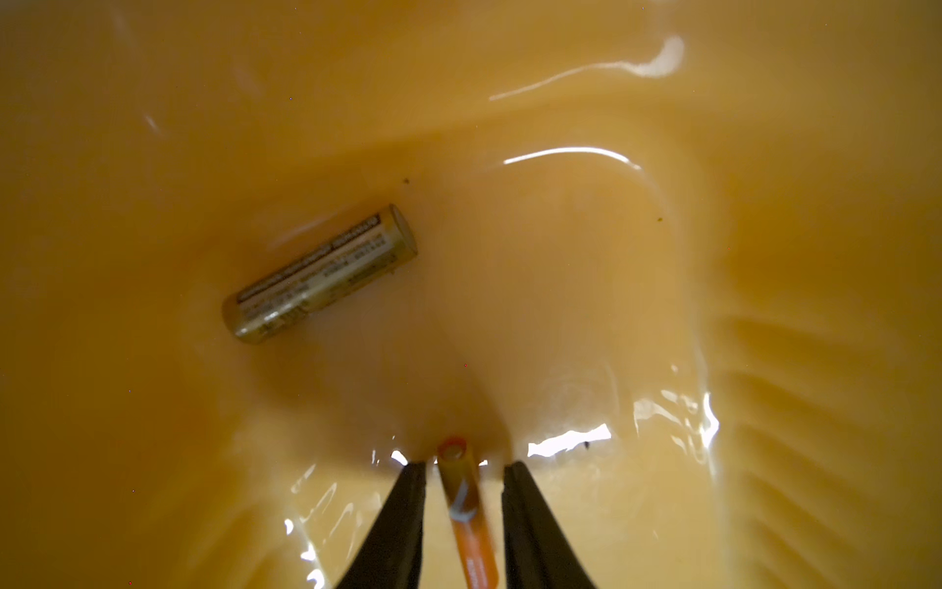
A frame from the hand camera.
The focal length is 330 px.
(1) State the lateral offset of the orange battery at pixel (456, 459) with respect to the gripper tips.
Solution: 0.003 metres left
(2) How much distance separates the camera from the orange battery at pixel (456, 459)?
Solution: about 0.093 metres
